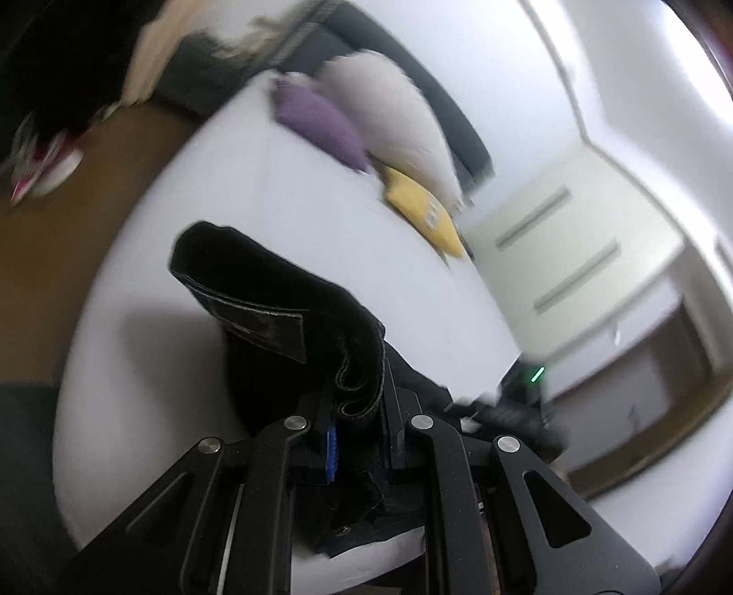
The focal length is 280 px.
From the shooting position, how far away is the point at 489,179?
2.670 metres

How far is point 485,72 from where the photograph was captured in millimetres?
1688

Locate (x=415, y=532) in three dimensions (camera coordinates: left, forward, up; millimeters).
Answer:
(-81, 317, -355)

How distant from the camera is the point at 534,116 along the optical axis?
203.8cm

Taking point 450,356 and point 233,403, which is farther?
point 450,356

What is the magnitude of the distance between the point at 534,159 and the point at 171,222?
3.424m

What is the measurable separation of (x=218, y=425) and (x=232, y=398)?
3.6 cm

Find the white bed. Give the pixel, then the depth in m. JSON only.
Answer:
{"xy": [283, 192], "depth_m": 0.618}

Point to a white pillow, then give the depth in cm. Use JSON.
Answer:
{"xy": [389, 110], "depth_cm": 129.6}

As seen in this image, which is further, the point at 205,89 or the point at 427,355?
the point at 205,89

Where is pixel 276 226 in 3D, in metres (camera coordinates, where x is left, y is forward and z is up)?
(0.168, 0.518, 0.142)

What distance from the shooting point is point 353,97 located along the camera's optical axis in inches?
48.95

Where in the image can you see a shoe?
(42, 169)

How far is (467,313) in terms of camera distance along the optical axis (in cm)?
119.4

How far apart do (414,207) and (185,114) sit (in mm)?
1880

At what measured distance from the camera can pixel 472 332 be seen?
3.596ft

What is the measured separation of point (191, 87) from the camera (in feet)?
4.090

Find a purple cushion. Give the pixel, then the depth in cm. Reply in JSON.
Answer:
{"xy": [320, 123], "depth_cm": 93.4}

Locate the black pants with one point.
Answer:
(283, 311)

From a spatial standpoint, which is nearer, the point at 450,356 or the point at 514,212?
the point at 450,356

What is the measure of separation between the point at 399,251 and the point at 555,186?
9.885 feet

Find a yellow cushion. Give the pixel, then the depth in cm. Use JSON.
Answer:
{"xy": [426, 214], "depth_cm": 123.8}

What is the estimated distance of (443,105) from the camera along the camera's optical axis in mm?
1891
